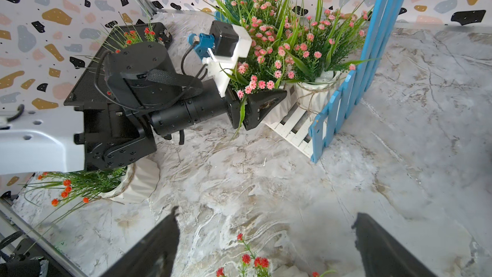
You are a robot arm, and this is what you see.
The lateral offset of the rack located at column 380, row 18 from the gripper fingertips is 126 mm right.
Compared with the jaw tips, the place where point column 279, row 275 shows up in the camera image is lower.
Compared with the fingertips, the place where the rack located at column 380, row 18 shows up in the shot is higher.
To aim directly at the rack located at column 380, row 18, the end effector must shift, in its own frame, up.
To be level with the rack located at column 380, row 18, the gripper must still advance 179 mm.
